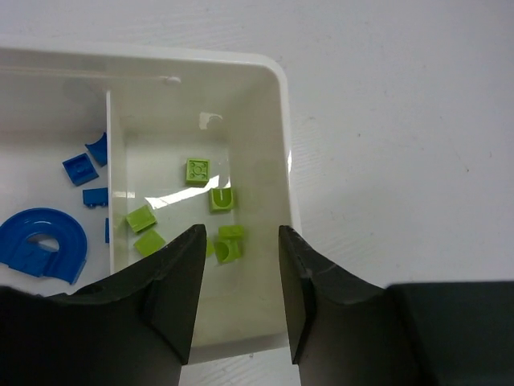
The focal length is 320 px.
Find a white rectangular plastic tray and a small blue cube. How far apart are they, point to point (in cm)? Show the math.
White rectangular plastic tray: pixel (169, 104), depth ≈ 18.7 cm
Small blue cube: pixel (79, 168), depth ≈ 20.6 cm
Difference across the image ≈ 7.4 cm
Depth difference = 20.6 − 18.7 = 1.9 cm
Total distance = √(difference across the image² + depth difference²) = √(7.4² + 1.9²) = 7.6 cm
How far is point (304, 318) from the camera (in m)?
0.081
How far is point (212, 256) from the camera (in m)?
0.227
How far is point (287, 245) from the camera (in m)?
0.119
